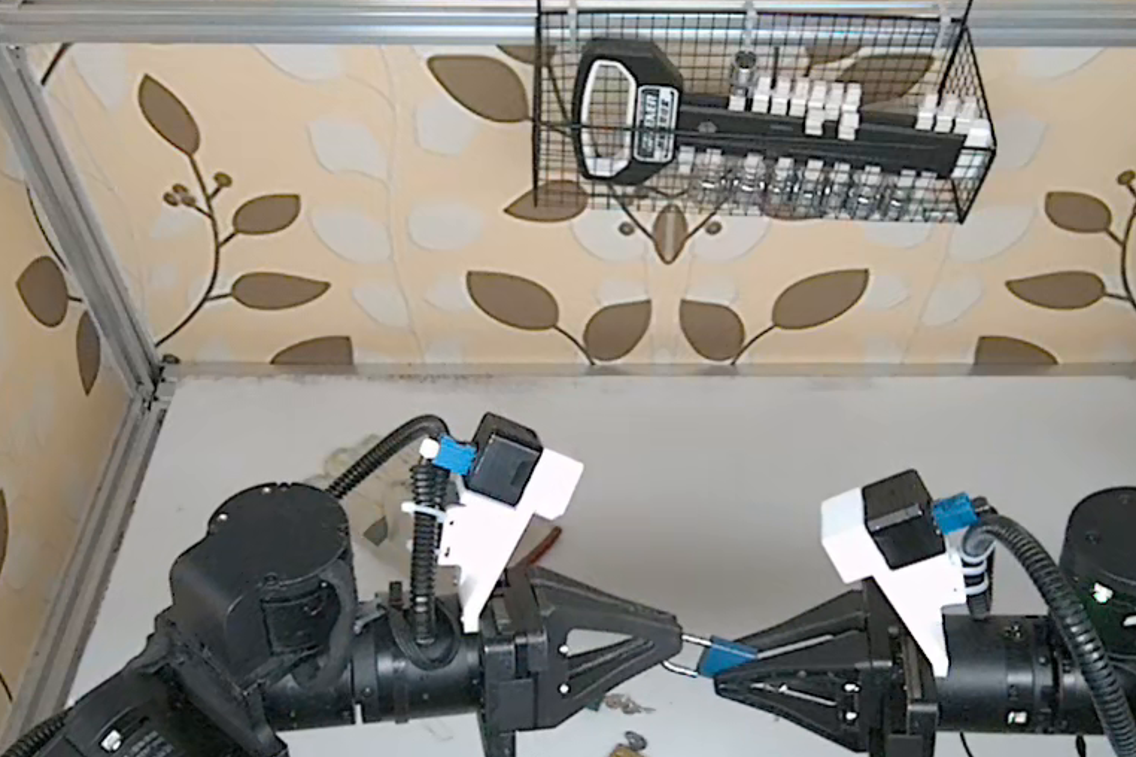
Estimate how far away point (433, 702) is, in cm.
49.4
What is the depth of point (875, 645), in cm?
50.6
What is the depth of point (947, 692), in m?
0.504
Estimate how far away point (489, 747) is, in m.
0.484
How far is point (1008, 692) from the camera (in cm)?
50.0
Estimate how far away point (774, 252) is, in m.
1.143
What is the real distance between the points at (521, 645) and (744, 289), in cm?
78.5
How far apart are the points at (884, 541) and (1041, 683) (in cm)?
10.6
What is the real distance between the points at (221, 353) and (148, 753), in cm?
90.0
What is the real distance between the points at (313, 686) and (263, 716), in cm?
3.2
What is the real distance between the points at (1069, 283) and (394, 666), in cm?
95.9
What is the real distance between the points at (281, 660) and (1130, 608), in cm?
34.9
